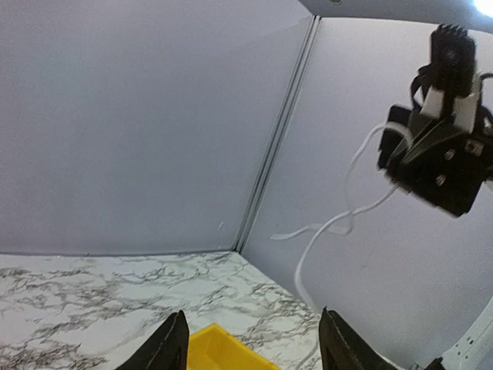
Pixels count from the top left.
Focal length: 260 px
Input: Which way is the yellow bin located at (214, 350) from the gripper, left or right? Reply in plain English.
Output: To bring the tool in line with the yellow bin located at (214, 350), nudge it left.
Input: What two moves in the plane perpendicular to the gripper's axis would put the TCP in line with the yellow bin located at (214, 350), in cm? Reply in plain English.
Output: To line the gripper up with the yellow bin located at (214, 350) in its own frame, it should move 6.6 centimetres to the left and 33.3 centimetres down.
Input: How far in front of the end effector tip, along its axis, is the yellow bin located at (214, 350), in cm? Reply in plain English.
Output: For the fingertips to be even with the yellow bin located at (214, 350), the arm must advance 18.0 centimetres.
